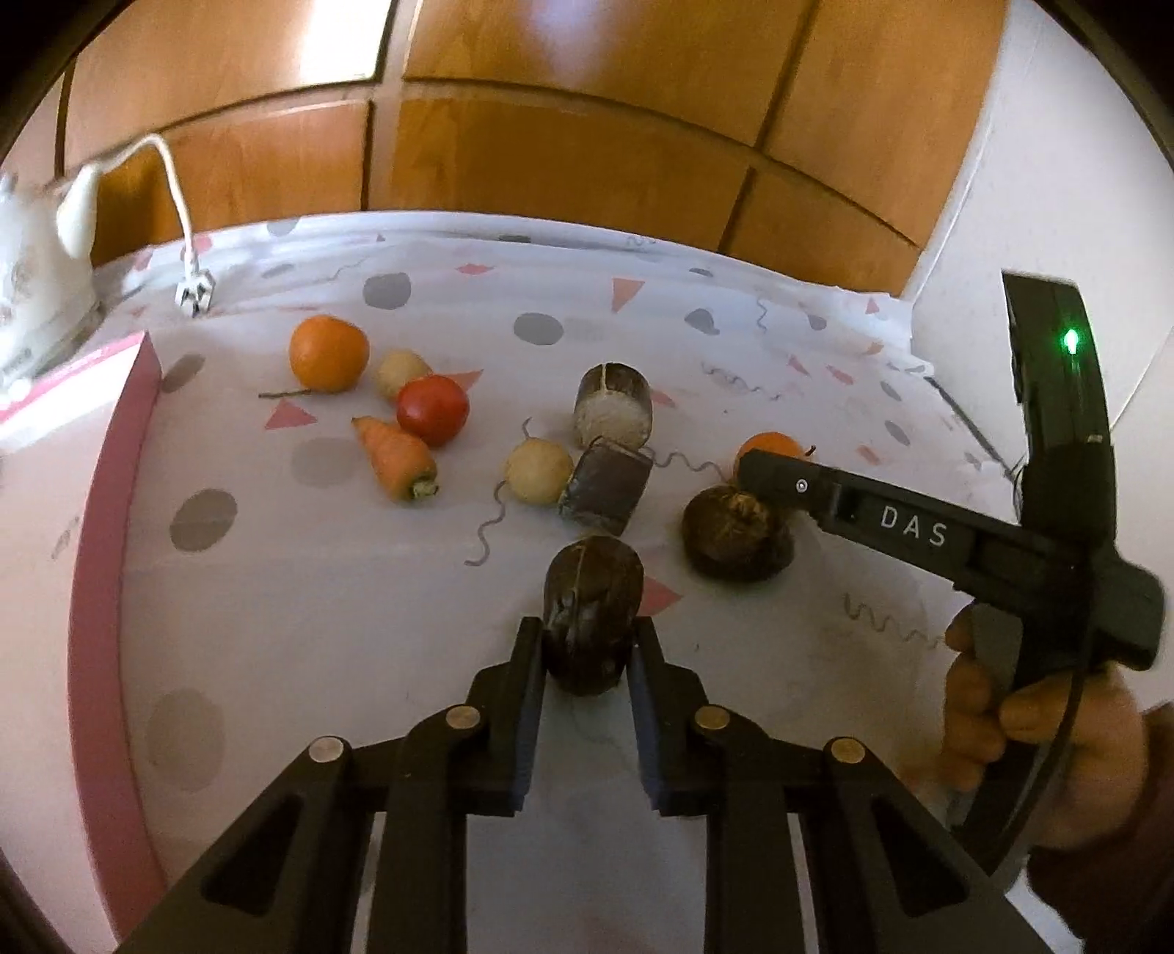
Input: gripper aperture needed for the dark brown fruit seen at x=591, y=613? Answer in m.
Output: about 0.022 m
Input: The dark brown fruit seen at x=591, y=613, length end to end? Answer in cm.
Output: about 4.1 cm
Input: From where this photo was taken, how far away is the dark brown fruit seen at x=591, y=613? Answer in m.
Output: about 0.101 m
